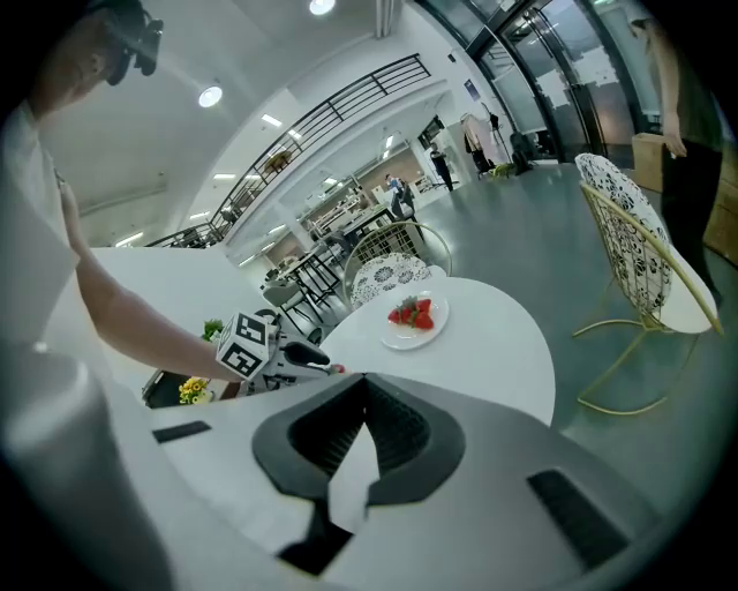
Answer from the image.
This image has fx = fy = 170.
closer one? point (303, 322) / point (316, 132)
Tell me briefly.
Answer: For point (303, 322) versus point (316, 132), closer to the camera is point (303, 322).
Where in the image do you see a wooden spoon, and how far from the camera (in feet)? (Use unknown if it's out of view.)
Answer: unknown
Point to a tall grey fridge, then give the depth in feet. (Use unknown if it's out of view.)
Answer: unknown
